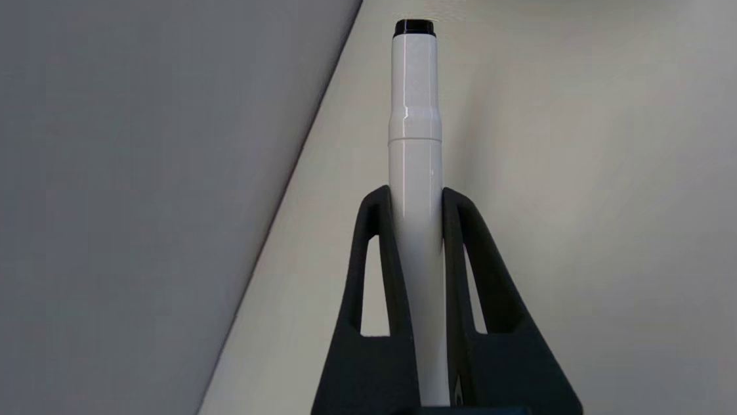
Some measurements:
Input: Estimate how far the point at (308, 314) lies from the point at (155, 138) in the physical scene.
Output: I'd say 111 millimetres.
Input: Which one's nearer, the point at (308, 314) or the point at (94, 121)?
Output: The point at (94, 121), I think.
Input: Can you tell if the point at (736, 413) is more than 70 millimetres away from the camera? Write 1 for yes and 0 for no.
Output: 1
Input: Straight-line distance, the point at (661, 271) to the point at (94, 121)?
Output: 221 millimetres
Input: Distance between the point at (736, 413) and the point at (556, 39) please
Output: ~165 millimetres
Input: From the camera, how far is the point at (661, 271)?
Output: Estimated at 156 millimetres.
